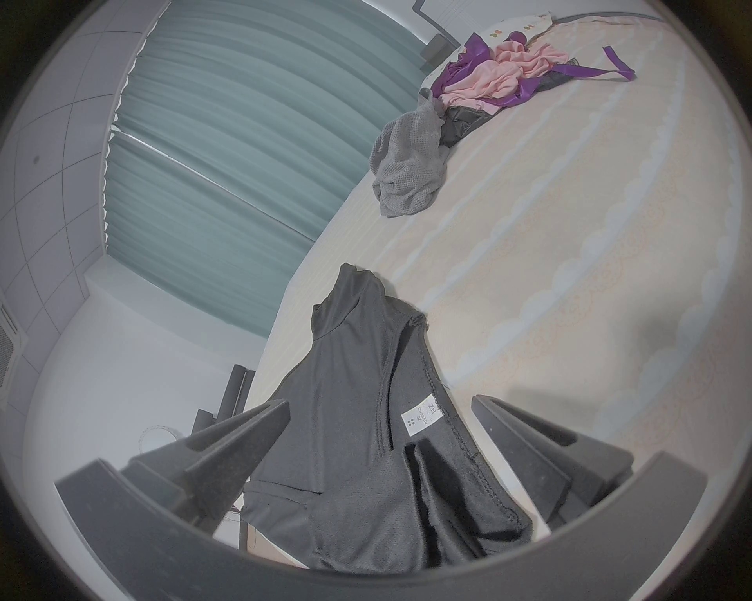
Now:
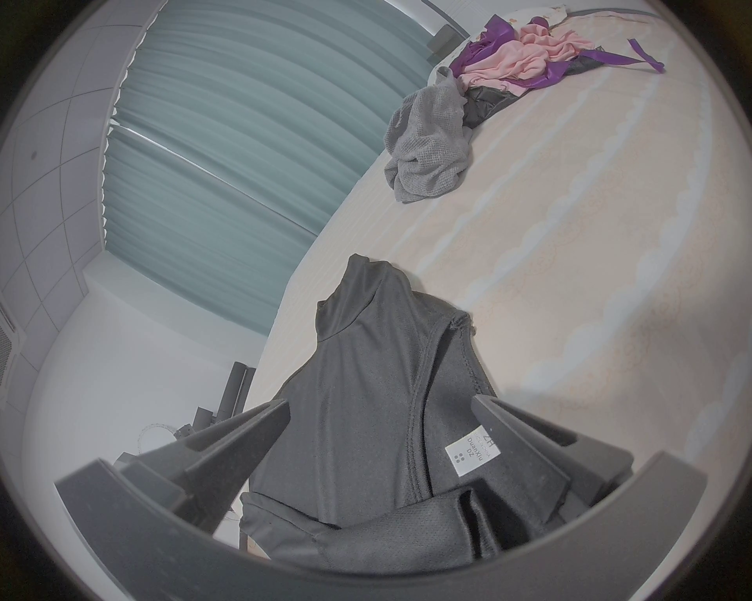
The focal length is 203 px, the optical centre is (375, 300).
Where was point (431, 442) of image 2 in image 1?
[393, 412]
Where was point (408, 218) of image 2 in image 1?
[390, 232]
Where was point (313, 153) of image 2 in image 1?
[309, 161]
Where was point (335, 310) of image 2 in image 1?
[328, 312]
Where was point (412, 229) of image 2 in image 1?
[392, 242]
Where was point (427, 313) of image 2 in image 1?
[394, 314]
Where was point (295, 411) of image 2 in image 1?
[293, 404]
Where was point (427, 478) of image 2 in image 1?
[390, 441]
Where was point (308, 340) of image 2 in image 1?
[305, 339]
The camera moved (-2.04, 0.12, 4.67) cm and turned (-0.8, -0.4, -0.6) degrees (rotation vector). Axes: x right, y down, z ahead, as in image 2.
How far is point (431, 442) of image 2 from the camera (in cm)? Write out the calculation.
Match in image 1: (393, 412)
Lens distortion: too large to triangulate
Depth ≈ 11.2 cm
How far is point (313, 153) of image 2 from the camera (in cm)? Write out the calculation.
Match in image 1: (309, 161)
Lens distortion: too large to triangulate
Depth ≈ 119.2 cm
